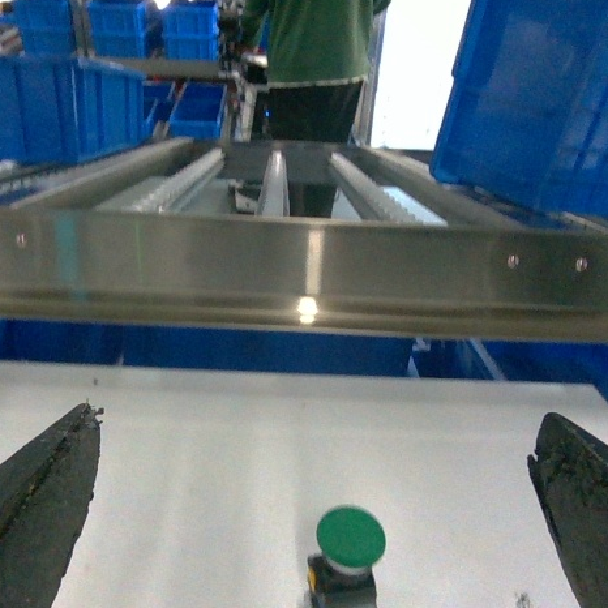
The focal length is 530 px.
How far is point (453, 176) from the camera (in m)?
0.625
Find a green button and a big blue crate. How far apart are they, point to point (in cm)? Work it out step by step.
Green button: pixel (350, 535), depth ≈ 28.6 cm
Big blue crate: pixel (28, 108), depth ≈ 88.2 cm
Offset across the image ≈ 64.0 cm
Depth offset = 88.2 − 28.6 = 59.6 cm
Distance = √(offset across the image² + depth offset²) = √(64.0² + 59.6²) = 87.5 cm
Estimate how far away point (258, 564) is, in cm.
34.6
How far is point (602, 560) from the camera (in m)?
0.081
